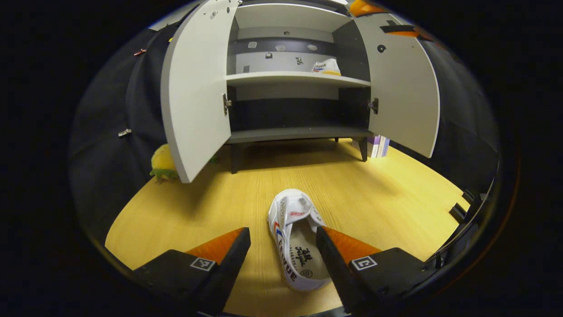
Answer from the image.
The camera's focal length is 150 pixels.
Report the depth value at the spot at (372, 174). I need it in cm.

40.1 centimetres

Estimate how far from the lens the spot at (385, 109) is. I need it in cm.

32.3 centimetres

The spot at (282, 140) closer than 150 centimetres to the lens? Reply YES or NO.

YES

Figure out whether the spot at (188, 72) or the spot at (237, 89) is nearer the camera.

The spot at (188, 72)

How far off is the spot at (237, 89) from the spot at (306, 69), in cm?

33.6 centimetres

